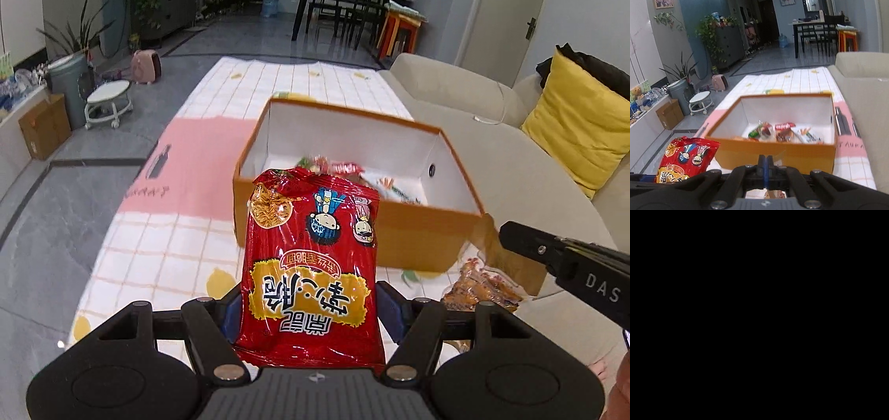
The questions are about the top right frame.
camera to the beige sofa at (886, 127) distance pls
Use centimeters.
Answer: about 39.4 cm
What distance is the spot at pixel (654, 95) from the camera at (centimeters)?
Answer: about 165.4 cm
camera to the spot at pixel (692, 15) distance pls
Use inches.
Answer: about 98.1 in
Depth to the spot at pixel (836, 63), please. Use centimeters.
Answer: about 105.3 cm
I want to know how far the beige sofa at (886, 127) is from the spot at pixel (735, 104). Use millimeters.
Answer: about 501 mm
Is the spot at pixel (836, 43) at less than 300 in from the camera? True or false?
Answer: true
